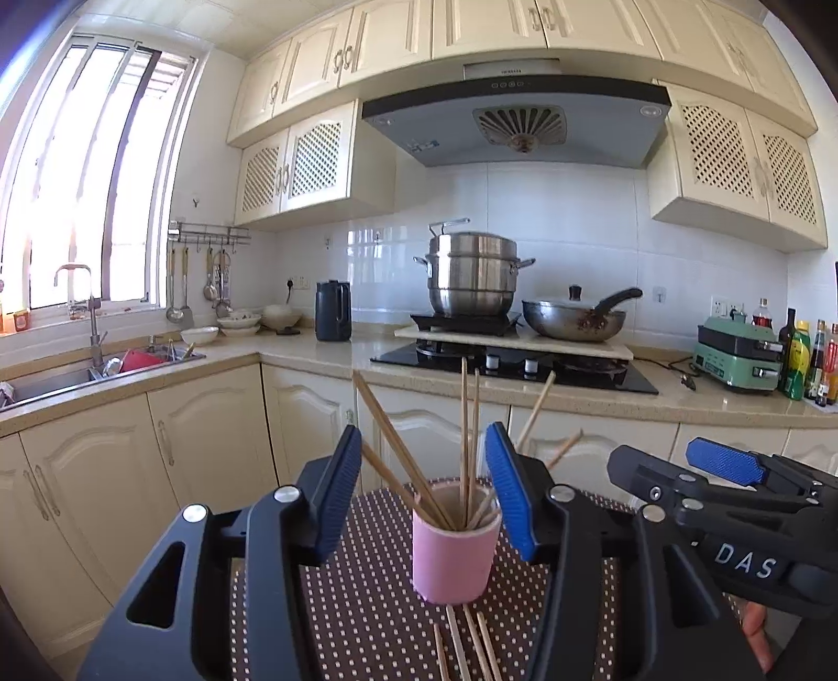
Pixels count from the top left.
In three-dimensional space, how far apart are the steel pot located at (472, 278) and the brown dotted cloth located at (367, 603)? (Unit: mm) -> 803 millimetres
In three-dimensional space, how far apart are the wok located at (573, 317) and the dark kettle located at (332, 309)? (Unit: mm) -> 833 millimetres
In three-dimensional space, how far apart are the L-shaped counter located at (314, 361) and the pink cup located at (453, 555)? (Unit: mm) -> 764 millimetres
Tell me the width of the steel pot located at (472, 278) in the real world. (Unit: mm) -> 273 millimetres
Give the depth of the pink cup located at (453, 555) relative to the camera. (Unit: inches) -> 9.2 inches
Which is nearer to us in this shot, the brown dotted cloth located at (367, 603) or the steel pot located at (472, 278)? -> The brown dotted cloth
